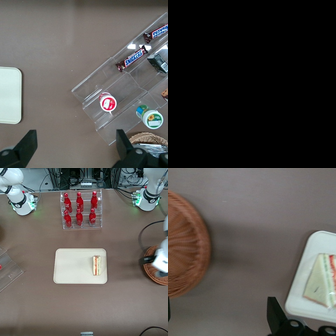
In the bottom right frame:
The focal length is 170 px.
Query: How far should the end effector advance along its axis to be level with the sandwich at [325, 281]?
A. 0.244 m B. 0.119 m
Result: A.
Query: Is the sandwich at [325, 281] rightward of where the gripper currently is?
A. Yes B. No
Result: A.
